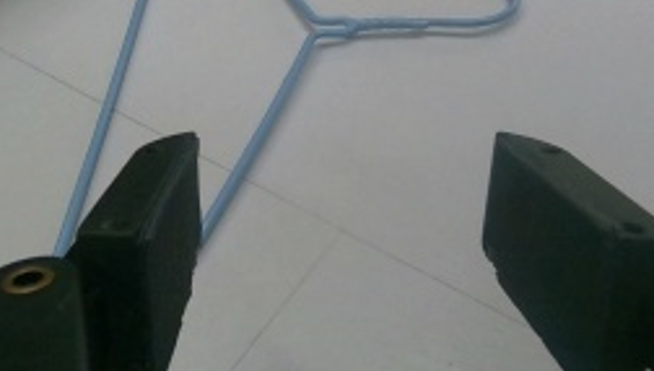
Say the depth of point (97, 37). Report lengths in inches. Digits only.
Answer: 11.3
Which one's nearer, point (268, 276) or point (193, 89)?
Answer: point (268, 276)
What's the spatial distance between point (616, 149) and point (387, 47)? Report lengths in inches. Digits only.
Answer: 4.2
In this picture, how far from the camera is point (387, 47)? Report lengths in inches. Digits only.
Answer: 10.4
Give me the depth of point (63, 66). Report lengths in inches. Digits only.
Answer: 10.8
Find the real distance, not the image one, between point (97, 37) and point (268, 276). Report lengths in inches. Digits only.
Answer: 7.0
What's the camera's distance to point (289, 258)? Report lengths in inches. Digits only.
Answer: 7.7
